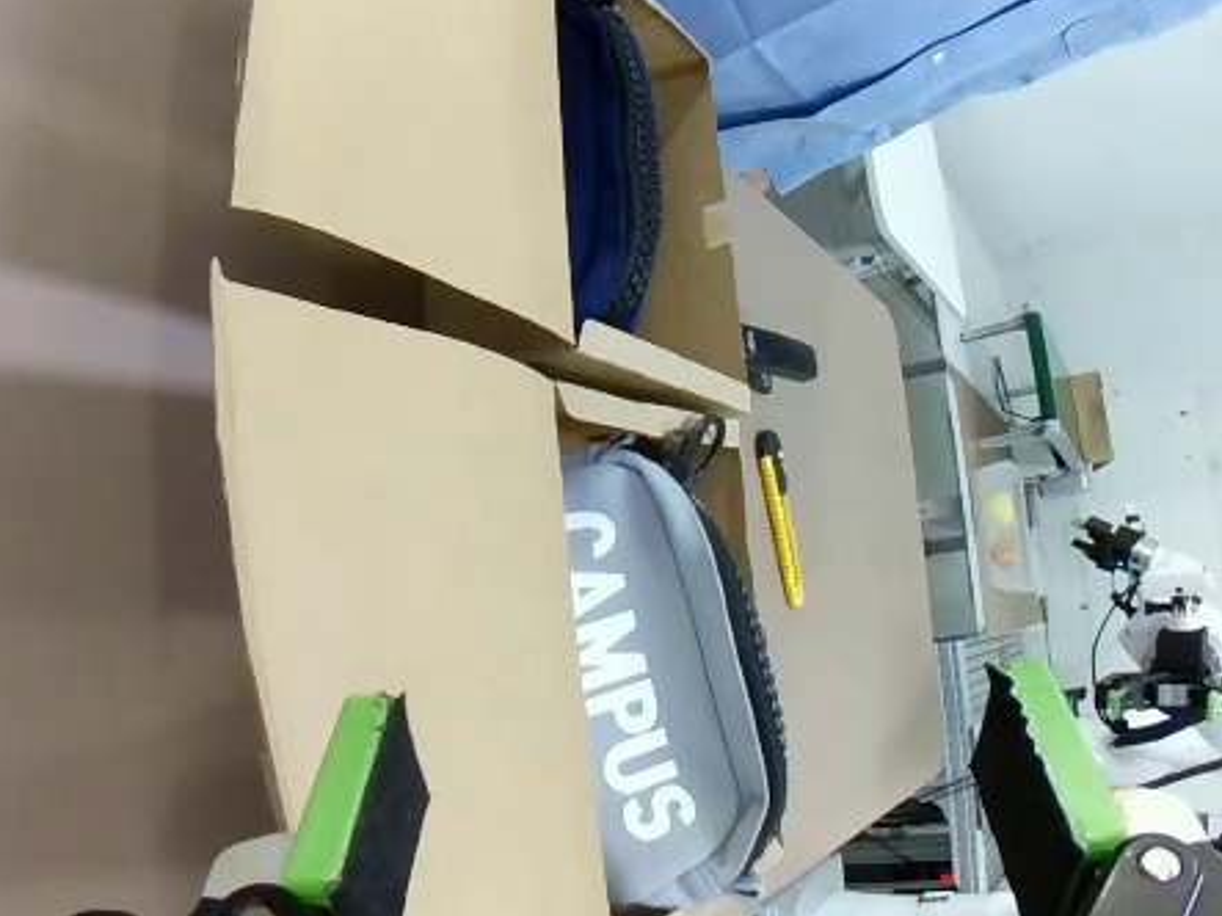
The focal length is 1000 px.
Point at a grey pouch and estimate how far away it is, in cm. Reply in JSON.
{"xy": [655, 727], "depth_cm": 40.3}
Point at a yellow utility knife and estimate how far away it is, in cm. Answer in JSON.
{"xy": [782, 517], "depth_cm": 80.5}
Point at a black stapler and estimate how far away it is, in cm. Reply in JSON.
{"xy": [782, 354], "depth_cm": 77.4}
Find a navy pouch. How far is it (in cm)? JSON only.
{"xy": [613, 155], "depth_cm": 48.0}
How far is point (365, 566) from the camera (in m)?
0.24
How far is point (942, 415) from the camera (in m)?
2.23
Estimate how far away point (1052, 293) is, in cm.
333.9
